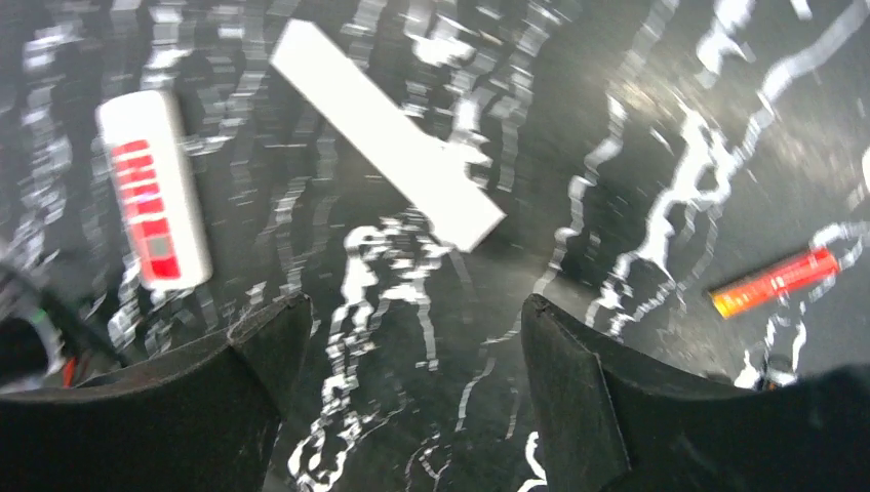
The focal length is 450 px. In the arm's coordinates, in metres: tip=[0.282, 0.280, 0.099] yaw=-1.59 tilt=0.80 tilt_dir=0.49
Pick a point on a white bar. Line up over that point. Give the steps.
White bar: pixel (424, 171)
Going straight down, the gripper lands at: (492, 255)
Error right in the image: about -0.037 m
Error up in the image: about 0.041 m
Image right, in the arm's axes = (cos(yaw), sin(yaw)) = (cos(-1.59), sin(-1.59)) = (-0.019, -1.000)
Image up, in the arm's axes = (-sin(yaw), cos(yaw)) = (1.000, -0.019)
Move = error right * image right + error up * image up = -0.037 * (-0.019, -1.000) + 0.041 * (1.000, -0.019) = (0.042, 0.036) m
New position = tip + move = (0.282, 0.280) + (0.042, 0.036) = (0.324, 0.316) m
Length of the move = sqrt(0.042^2 + 0.036^2) = 0.055 m
Lined up before moving (within 0.02 m)? 0.055 >= 0.02, so no
